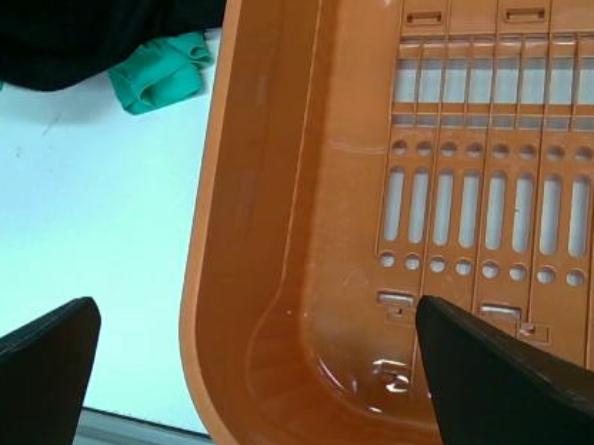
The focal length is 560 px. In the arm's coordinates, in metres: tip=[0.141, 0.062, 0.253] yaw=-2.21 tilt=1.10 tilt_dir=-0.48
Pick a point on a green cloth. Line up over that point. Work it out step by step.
Green cloth: at (159, 74)
Where the gripper would land: (364, 335)
Error right in the picture ≈ -0.154 m
Error up in the picture ≈ 0.208 m
Picture right, in the arm's axes = (cos(yaw), sin(yaw)) = (cos(-2.21), sin(-2.21)) = (-0.597, -0.803)
Picture up, in the arm's axes = (-sin(yaw), cos(yaw)) = (0.803, -0.597)
Move = error right × picture right + error up × picture up = -0.154 × (-0.597, -0.803) + 0.208 × (0.803, -0.597) = (0.259, -0.001) m
Goal = tip + move = (0.141, 0.062) + (0.259, -0.001) = (0.400, 0.061) m
Distance to move = √(0.259² + (-0.001)²) = 0.259 m
Lined up to begin with (within 0.02 m)? 0.259 ≥ 0.02, so no
